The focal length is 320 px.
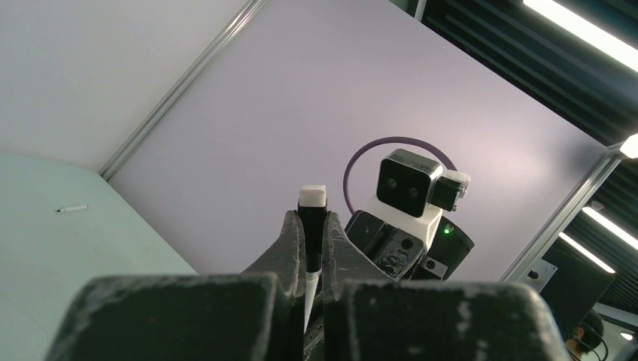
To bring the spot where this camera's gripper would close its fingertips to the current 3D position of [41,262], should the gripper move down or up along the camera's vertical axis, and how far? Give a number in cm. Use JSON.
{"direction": "down", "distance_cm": 10.9}

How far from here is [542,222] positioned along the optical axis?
0.803 metres

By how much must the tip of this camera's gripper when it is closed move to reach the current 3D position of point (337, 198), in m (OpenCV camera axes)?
(0.046, 0.028, 0.725)

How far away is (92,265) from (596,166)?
113.3cm

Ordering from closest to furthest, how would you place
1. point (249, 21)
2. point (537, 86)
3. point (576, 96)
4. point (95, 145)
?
point (95, 145) → point (249, 21) → point (576, 96) → point (537, 86)

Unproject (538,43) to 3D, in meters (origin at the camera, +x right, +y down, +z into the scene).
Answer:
(1.494, -0.952, 2.205)

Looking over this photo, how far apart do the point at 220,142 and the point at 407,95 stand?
1.787 feet

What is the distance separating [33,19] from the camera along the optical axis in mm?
580

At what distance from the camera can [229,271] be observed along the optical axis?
88.1 cm

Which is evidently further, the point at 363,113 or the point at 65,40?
the point at 363,113

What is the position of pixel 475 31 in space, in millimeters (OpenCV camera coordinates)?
(1146, -1114, 2392)

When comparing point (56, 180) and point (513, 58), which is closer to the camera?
point (56, 180)

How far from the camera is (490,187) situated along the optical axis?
0.830m

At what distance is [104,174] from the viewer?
3.082 ft

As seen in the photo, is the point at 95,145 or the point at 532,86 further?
the point at 532,86

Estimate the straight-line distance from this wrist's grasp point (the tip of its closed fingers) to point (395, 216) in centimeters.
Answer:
11.5

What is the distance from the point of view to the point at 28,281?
1.496 feet

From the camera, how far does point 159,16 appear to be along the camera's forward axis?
77.0 cm

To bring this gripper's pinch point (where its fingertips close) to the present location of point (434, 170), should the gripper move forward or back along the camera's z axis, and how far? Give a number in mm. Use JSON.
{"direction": "forward", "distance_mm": 83}

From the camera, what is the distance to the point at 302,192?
0.140 metres

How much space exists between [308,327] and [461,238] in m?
0.177

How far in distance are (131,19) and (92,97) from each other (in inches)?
8.23

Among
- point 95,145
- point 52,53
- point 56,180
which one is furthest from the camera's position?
point 95,145

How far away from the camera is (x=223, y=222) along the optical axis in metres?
0.902

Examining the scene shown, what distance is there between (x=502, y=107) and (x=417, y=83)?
0.229m

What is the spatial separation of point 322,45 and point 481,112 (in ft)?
1.578

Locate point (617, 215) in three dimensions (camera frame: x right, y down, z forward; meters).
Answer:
(2.528, 0.291, 2.736)
